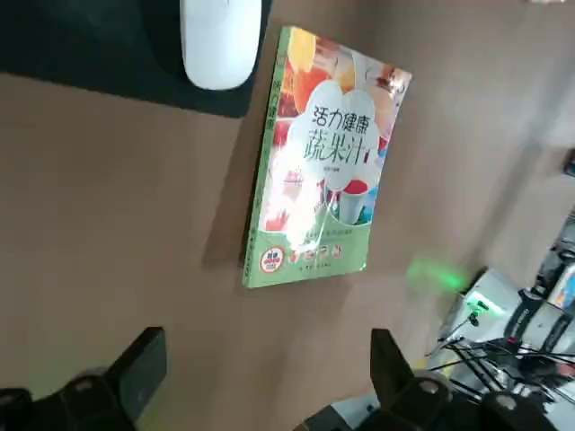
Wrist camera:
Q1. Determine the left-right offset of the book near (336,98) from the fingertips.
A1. 5.1 cm right

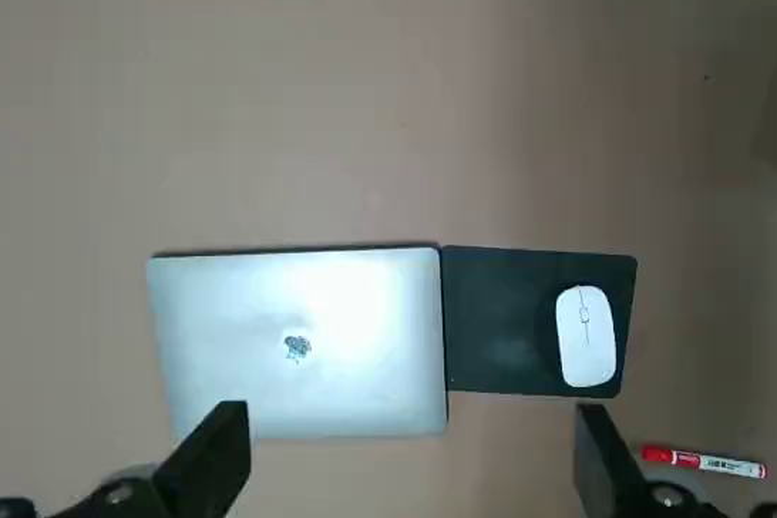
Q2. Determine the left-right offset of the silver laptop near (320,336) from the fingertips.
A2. 13.0 cm left

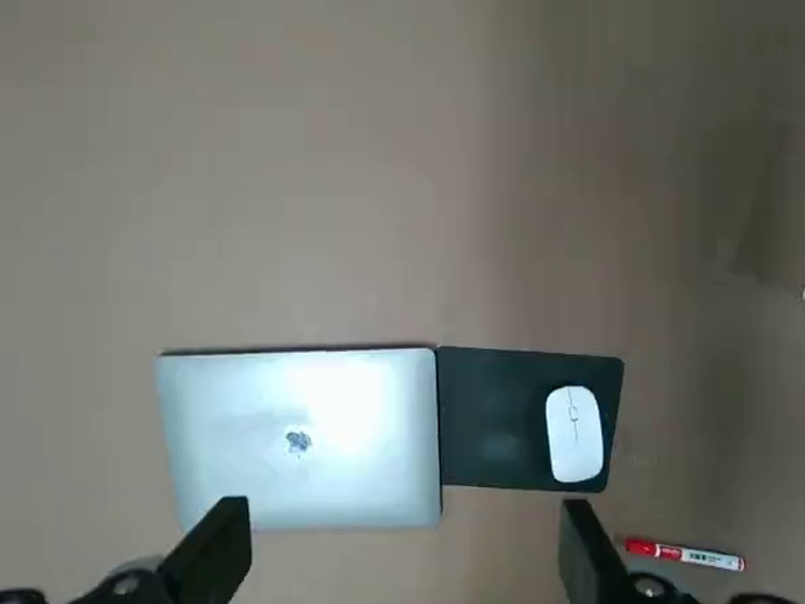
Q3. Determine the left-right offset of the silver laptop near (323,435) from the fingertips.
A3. 12.4 cm left

